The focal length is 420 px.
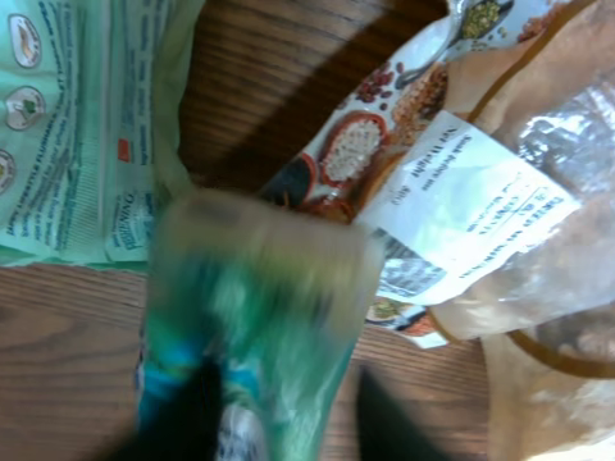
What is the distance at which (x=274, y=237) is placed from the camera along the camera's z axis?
87mm

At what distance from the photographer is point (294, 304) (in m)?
0.09

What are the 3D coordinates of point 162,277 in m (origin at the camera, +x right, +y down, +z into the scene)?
(-0.031, 0.010, 0.086)

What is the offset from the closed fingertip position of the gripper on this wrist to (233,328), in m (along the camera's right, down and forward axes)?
(-0.008, -0.014, -0.012)

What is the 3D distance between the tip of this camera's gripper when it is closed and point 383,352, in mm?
101

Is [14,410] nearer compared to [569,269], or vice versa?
[569,269]

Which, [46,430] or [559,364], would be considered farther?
[46,430]

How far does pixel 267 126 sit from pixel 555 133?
0.265 feet

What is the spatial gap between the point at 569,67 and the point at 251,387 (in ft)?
0.32

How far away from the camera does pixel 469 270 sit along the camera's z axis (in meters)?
0.11

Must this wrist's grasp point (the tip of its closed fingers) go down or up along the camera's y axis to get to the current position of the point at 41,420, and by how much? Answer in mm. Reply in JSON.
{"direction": "down", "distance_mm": 60}

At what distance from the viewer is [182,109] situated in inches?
5.21

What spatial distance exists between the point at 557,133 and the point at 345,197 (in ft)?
0.16

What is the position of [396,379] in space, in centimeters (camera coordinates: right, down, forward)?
(4.1, 6.9, 19.4)

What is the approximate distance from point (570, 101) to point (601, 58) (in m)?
0.01

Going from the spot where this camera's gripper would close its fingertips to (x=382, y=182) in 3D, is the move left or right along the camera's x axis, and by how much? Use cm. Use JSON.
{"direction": "right", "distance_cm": 2.4}

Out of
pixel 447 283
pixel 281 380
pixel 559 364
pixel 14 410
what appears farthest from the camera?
pixel 14 410

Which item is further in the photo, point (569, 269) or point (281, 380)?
point (569, 269)

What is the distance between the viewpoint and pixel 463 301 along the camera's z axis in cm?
11.6

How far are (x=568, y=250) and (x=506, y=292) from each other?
1.8 centimetres

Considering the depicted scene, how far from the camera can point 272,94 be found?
0.433ft

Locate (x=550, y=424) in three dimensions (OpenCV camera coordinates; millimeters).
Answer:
(89, 71, 156)

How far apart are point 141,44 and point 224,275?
0.06 m

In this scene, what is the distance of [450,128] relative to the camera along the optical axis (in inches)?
3.69

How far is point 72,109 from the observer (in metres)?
0.10

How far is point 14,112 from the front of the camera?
104 mm

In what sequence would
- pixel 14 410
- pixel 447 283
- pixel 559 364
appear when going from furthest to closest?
1. pixel 14 410
2. pixel 559 364
3. pixel 447 283
